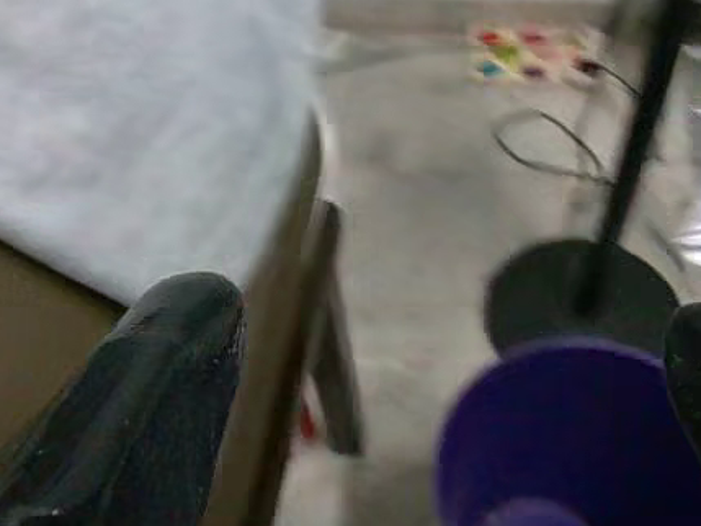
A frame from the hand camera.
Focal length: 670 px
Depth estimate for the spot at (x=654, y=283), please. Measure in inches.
37.6in
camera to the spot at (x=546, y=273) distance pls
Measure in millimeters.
984mm
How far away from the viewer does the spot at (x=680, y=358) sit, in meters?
0.094m
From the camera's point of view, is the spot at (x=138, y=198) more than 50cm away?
No
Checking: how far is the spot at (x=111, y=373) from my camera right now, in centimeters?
7.2cm
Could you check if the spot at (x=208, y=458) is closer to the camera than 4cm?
No
